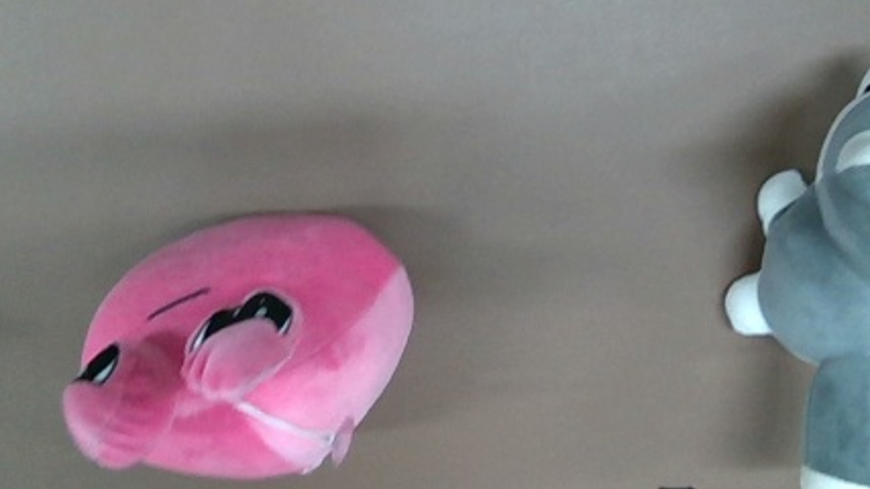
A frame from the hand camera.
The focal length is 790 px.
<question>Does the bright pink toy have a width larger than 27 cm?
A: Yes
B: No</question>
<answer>B</answer>
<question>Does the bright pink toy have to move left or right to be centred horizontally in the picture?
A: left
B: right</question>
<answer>B</answer>
